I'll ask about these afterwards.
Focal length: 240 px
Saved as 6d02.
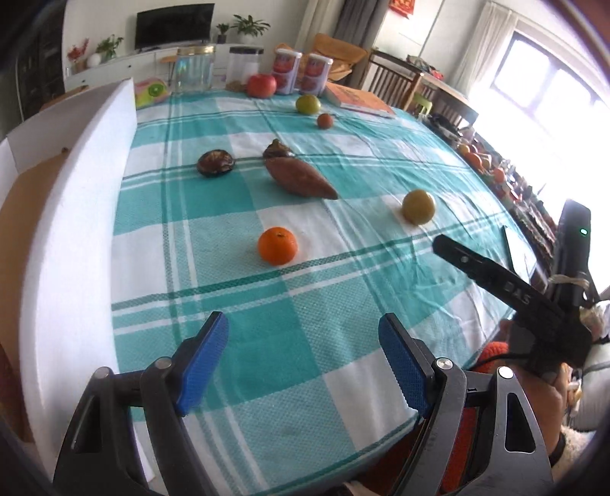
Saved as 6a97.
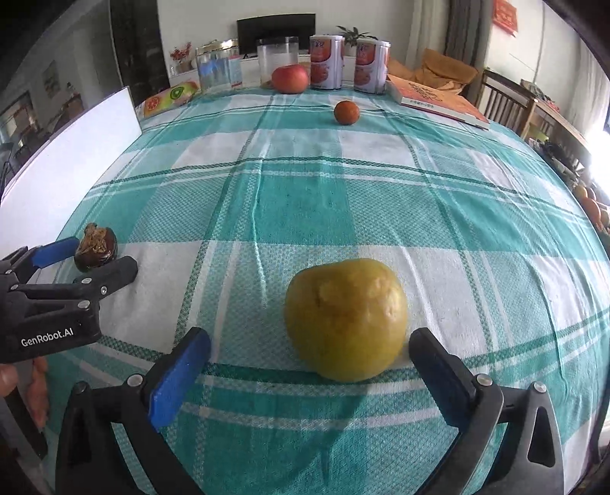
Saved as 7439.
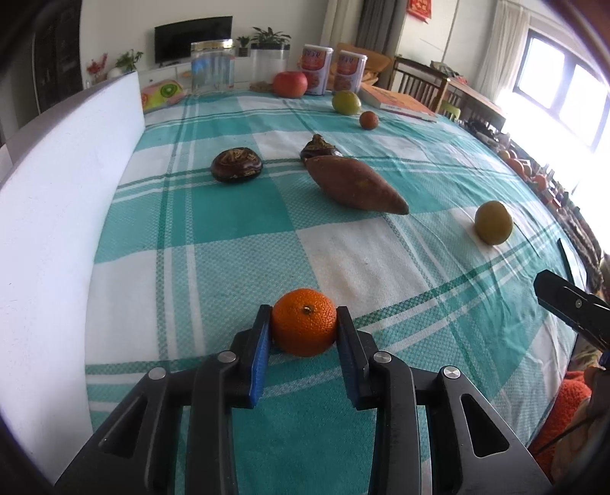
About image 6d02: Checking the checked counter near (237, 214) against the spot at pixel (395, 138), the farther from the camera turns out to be the spot at pixel (395, 138).
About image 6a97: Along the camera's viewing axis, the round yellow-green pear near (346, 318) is 7.2 cm out.
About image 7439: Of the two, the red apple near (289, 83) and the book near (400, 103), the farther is the book.
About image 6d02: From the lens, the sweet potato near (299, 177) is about 25.5 cm away.
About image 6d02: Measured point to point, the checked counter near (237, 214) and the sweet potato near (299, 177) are 8.1 cm apart.
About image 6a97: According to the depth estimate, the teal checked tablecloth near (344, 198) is 17.1 cm from the camera.
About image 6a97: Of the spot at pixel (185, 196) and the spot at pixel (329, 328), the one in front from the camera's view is the spot at pixel (329, 328).
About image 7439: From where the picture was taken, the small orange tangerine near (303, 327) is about 10.0 cm away.
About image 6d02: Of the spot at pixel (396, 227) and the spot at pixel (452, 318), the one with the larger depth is the spot at pixel (396, 227).
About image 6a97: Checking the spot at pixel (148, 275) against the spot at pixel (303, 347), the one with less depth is the spot at pixel (303, 347).
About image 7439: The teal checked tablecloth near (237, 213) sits 17.4 cm from the camera.
